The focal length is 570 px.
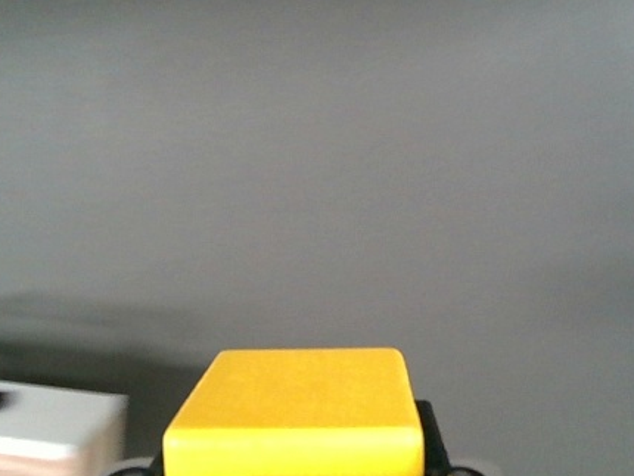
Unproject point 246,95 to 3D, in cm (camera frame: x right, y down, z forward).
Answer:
(-5.8, -11.9, 47.5)

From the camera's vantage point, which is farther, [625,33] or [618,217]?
[618,217]

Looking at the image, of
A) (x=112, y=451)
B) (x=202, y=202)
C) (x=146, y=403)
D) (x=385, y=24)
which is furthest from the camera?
(x=146, y=403)

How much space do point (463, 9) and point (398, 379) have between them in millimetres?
399

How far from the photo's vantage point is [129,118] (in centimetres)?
48.3

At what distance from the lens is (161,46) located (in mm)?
470

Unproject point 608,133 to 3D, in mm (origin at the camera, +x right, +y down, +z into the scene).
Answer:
(243, -88, 466)

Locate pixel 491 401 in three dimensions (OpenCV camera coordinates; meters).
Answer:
(0.161, 0.151, 0.519)

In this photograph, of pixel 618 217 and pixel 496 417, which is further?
pixel 496 417

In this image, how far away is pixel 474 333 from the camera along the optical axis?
1.663 ft

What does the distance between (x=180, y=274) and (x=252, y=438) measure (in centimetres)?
41.3

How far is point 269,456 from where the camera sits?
109mm

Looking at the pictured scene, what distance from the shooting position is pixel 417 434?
0.11m

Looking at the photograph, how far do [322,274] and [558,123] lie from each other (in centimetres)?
23.7

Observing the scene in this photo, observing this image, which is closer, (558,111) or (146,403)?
(558,111)

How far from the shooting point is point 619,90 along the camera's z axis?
0.46 metres

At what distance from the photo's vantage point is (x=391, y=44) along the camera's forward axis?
0.46 metres

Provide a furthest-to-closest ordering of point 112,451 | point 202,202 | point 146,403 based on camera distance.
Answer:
point 146,403 > point 202,202 > point 112,451

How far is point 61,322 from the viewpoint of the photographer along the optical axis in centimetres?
52.2

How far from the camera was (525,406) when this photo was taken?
0.52m

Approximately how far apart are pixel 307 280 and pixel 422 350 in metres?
0.12

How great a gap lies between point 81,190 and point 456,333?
0.35 meters

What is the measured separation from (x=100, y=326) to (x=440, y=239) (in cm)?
31.3
